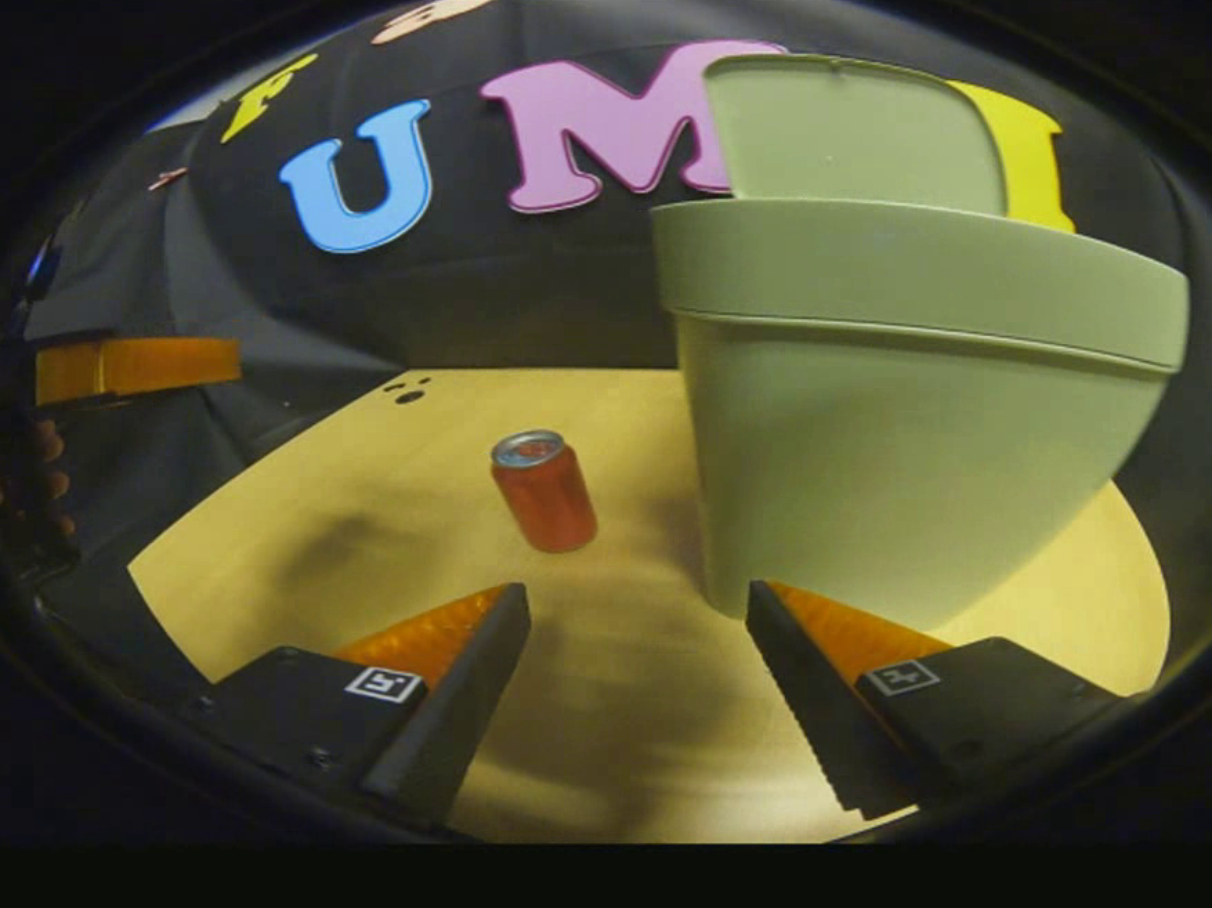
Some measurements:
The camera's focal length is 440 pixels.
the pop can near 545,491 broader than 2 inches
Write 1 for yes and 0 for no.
1
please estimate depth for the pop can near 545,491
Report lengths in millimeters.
335 millimeters
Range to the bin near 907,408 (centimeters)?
13 centimeters
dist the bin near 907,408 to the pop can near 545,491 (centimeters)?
27 centimeters
